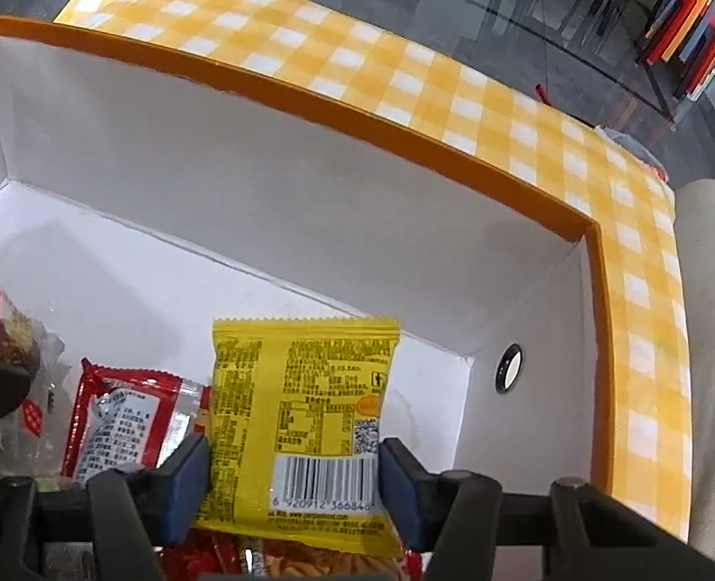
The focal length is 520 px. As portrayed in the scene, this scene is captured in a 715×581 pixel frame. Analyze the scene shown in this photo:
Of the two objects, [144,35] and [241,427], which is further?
[144,35]

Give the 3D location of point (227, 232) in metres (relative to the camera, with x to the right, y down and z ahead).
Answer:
(-0.062, -0.028, 0.244)

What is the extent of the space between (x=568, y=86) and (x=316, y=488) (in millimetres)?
1847

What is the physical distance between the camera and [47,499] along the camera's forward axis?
77mm

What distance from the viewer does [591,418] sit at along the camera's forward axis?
14.7 cm

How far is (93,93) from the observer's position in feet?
0.633

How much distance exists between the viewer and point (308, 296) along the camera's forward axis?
262 millimetres

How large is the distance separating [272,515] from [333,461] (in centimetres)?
2.2

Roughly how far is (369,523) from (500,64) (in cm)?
168.4

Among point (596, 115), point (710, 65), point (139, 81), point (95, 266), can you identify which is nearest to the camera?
point (139, 81)

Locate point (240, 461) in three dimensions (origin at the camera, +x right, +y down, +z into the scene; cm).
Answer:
(-3.1, 4.6, 13.4)

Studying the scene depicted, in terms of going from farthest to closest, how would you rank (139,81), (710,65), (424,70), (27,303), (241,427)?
1. (710,65)
2. (424,70)
3. (27,303)
4. (139,81)
5. (241,427)

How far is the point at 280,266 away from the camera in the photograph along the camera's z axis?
253 millimetres

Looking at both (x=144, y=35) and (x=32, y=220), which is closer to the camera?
(x=32, y=220)

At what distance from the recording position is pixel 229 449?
136 millimetres

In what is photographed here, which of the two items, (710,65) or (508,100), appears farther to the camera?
(710,65)

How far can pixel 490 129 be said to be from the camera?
42.1 centimetres

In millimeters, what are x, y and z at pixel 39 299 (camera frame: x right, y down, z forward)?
(-154, 2, 221)

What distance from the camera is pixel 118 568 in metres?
0.057

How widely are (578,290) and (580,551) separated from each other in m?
0.133

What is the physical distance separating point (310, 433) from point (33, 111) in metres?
0.202

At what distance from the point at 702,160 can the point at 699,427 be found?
5.974ft

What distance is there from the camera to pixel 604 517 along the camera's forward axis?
0.254ft
